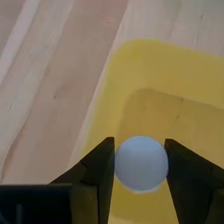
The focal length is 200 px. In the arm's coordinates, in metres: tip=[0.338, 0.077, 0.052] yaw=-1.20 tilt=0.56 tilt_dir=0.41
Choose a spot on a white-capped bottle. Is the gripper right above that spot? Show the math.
White-capped bottle: pixel (140, 163)
Spot straight below the gripper: (142, 149)
Offset right in the image ≈ -0.003 m
Offset up in the image ≈ -0.007 m
Image right, in the arm's axes = (cos(yaw), sin(yaw)) = (cos(-1.20), sin(-1.20)) = (0.362, -0.932)
Image up, in the arm's axes = (-sin(yaw), cos(yaw)) = (0.932, 0.362)
Move = offset right × image right + offset up × image up = -0.003 × (0.362, -0.932) + (-0.007) × (0.932, 0.362) = (-0.008, 0.000) m
New position = tip + move = (0.338, 0.077) + (-0.008, 0.000) = (0.330, 0.077) m
Length of the move = √((-0.008)² + 0.000²) = 0.008 m
Lined up (within 0.02 m)? 0.008 < 0.02, so yes
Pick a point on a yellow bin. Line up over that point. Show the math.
Yellow bin: pixel (215, 74)
Spot straight below the gripper: (142, 149)
Offset right in the image ≈ 0.069 m
Offset up in the image ≈ 0.067 m
Image right, in the arm's axes = (cos(yaw), sin(yaw)) = (cos(-1.20), sin(-1.20)) = (0.362, -0.932)
Image up, in the arm's axes = (-sin(yaw), cos(yaw)) = (0.932, 0.362)
Move = offset right × image right + offset up × image up = 0.069 × (0.362, -0.932) + 0.067 × (0.932, 0.362) = (0.087, -0.040) m
New position = tip + move = (0.338, 0.077) + (0.087, -0.040) = (0.425, 0.037) m
Length of the move = √(0.087² + (-0.040)²) = 0.096 m
Lined up to begin with (within 0.02 m)? 0.096 ≥ 0.02, so no
